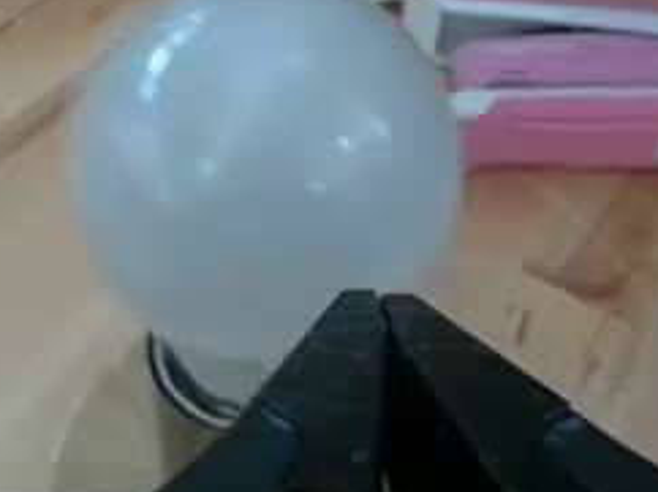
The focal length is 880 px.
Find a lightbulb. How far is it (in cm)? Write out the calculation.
Position in the image: (265, 139)
Edge pixels: (111, 283), (414, 48)
Size in pixels = sqrt((414 - 111)^2 + (283 - 48)^2) = 383 px
Actual size: about 5.3 cm
Distance = focal length * actual size / size in pixels = 880 * 5.3 / 383 = 12.2 cm
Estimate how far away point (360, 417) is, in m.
0.071
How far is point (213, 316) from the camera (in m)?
0.119
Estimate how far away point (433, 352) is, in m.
0.085
